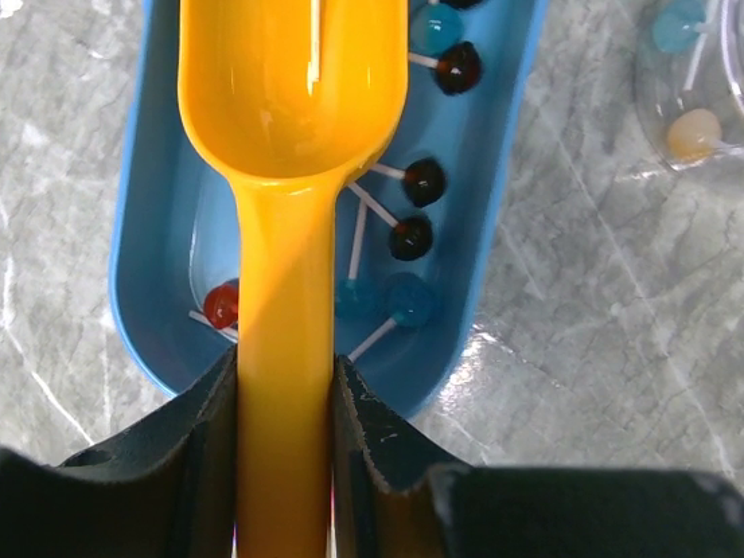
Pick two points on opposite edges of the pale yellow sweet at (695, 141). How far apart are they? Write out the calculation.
Real size ≈ 1.6 cm
Endpoints: (685, 113), (702, 159)
Size in the image = √((702 - 685)² + (159 - 113)²) = 49 px
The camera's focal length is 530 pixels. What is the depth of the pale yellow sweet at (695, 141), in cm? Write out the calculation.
Distance from the camera = focal length · real size / size in the image = 530 · 1.6 / 49 = 17.3 cm
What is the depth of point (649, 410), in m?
0.18
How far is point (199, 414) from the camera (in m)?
0.10
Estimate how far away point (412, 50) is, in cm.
16.6
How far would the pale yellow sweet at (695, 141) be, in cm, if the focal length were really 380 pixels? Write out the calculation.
Distance from the camera = focal length · real size / size in the image = 380 · 1.6 / 49 = 12.4 cm
